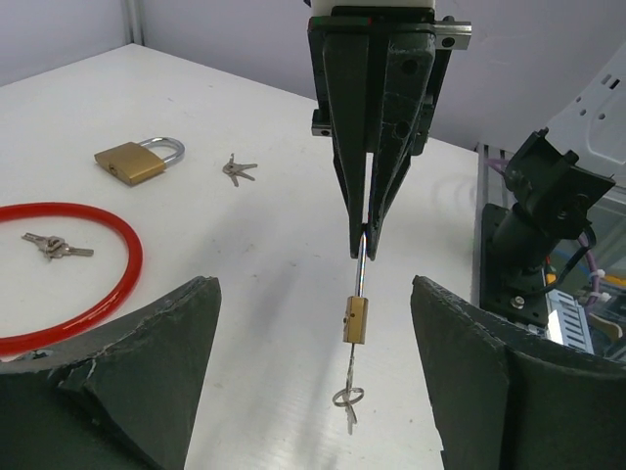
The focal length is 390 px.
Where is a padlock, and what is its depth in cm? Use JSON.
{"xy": [129, 162], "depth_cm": 45.2}
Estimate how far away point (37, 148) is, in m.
0.465
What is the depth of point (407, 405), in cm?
30.6
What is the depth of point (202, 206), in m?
0.439
